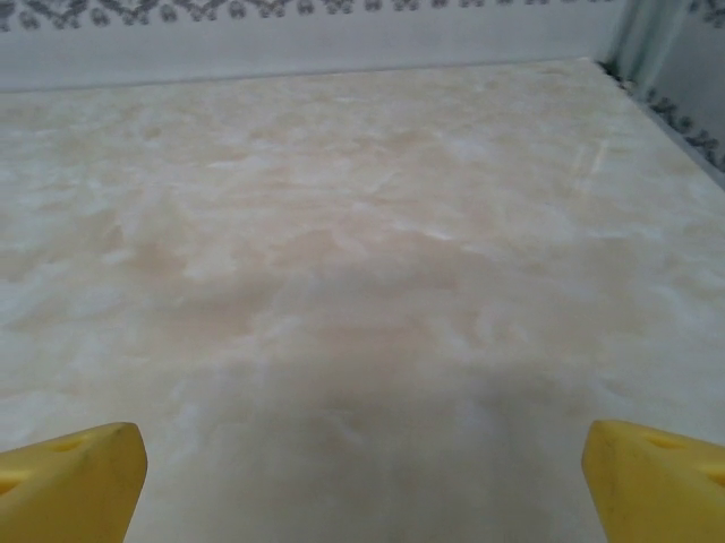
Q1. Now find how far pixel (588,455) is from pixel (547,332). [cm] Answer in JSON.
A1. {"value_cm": 11.6}

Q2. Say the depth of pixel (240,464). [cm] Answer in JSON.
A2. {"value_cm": 16.6}

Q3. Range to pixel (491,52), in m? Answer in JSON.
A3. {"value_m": 0.424}

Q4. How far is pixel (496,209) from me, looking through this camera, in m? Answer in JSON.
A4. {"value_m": 0.261}

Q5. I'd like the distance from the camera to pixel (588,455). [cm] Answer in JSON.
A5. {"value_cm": 9.3}

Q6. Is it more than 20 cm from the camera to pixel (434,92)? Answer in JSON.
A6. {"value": true}

